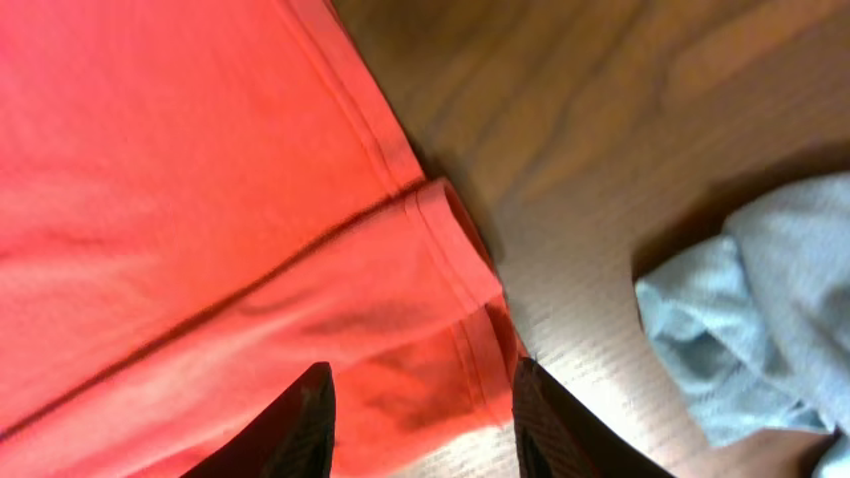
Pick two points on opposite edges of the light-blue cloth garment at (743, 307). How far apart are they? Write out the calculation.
Physical size ≈ 9.2 cm
Edge pixels: (743, 209), (743, 437)
Apparent size = 437 - 209 = 228 px
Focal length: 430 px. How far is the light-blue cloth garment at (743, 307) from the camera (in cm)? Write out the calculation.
Distance = focal length · physical size / apparent size = 430 · 9.2 / 228 = 17.4 cm
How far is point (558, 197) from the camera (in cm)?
18.0
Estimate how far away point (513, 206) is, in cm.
18.4
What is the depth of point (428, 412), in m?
0.21
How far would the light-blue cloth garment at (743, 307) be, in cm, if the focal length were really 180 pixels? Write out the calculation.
Distance = focal length · physical size / apparent size = 180 · 9.2 / 228 = 7.3 cm
